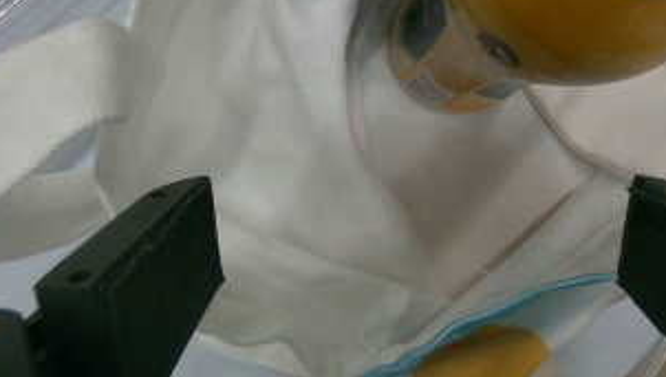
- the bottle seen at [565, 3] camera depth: 3.2 inches
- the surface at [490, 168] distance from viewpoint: 8.5 inches
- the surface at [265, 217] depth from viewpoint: 6.8 inches
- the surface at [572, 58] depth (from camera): 3.5 inches
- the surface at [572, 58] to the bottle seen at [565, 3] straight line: 0.5 inches
